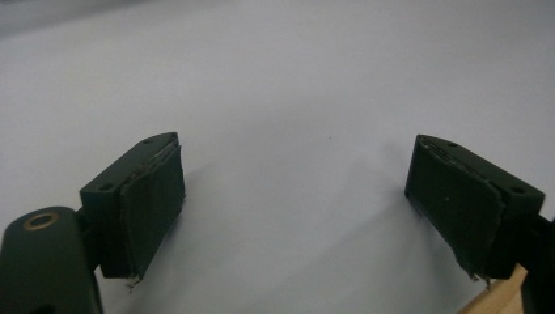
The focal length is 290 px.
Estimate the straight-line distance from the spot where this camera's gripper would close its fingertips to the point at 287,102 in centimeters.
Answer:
3.1

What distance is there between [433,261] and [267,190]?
59 millimetres

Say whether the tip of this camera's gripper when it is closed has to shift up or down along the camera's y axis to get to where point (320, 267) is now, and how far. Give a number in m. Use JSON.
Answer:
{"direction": "down", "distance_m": 0.033}

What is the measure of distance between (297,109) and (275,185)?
0.128 ft

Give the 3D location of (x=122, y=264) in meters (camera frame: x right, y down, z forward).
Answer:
(-0.034, 0.024, 0.062)

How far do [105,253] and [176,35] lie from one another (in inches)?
5.08

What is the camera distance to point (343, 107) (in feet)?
0.41

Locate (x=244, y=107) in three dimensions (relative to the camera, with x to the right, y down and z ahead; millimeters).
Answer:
(-15, -22, 126)

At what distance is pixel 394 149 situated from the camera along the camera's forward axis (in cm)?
11.4

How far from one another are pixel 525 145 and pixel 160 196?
0.14m

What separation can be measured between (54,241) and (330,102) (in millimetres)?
108

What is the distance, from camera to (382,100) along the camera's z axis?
0.13 m

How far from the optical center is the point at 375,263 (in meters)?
0.09

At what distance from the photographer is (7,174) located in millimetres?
105

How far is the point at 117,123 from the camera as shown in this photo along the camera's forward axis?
0.12 meters

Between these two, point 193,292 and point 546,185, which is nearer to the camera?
point 193,292

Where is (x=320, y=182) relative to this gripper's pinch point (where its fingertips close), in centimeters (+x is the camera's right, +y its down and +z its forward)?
(0.6, 0.7, -0.6)

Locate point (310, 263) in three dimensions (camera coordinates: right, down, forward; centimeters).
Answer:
(1.0, 3.4, 8.9)

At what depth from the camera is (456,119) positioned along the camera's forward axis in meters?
0.12

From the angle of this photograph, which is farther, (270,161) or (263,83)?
(263,83)

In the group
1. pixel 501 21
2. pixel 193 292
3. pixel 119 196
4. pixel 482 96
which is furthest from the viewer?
pixel 501 21

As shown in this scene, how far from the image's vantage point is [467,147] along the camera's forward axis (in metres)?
0.12

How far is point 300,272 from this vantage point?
88 mm

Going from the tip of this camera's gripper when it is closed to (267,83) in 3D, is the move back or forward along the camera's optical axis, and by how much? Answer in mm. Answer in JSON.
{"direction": "forward", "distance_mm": 23}

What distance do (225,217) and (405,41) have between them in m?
0.14

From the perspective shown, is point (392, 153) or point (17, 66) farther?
point (17, 66)

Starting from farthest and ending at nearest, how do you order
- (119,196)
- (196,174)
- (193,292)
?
(196,174) → (193,292) → (119,196)
